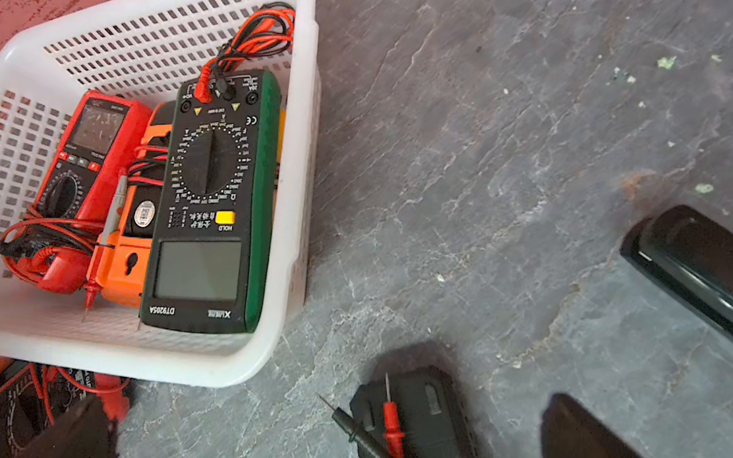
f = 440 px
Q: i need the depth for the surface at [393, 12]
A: 0.373 m
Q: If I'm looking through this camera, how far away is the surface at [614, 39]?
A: 0.312 m
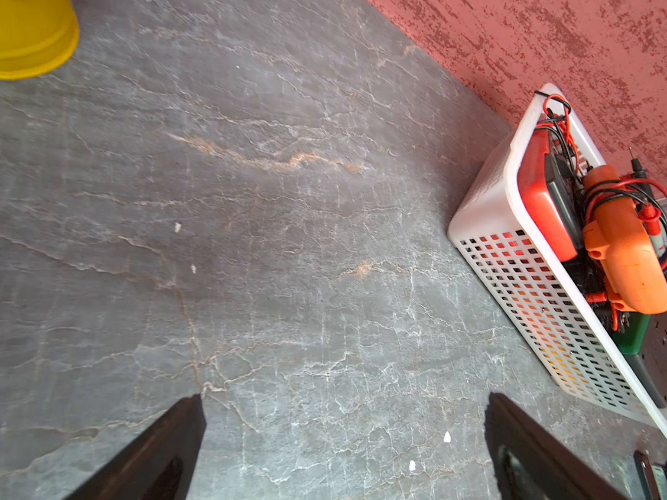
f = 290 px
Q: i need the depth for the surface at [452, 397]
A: 0.291 m
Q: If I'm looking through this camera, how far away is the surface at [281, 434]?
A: 0.205 m
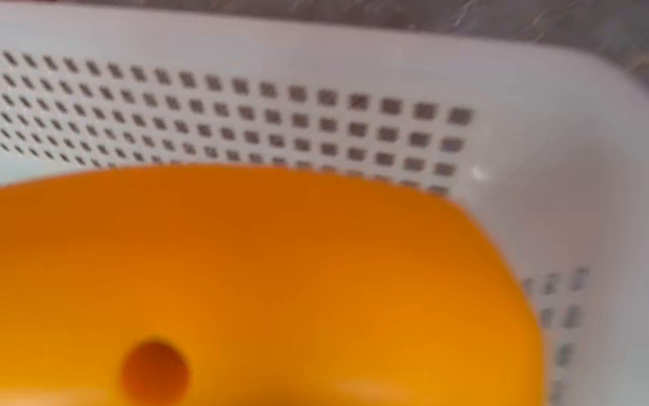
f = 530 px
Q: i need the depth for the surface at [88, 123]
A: 0.227 m
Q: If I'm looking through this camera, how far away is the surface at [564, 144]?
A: 0.187 m
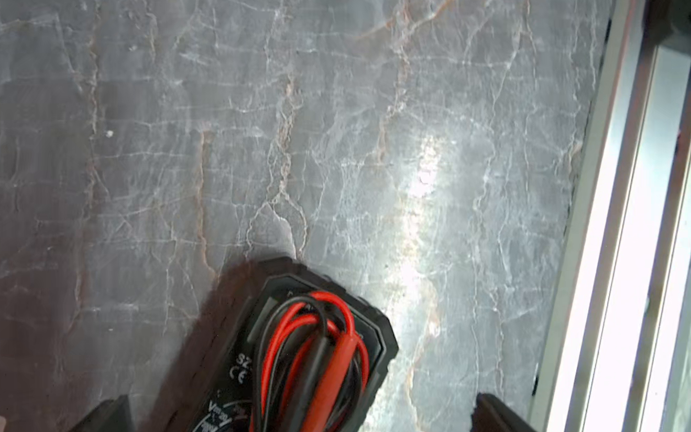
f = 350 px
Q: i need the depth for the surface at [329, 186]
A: 0.169 m
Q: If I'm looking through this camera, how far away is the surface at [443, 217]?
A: 0.181 m
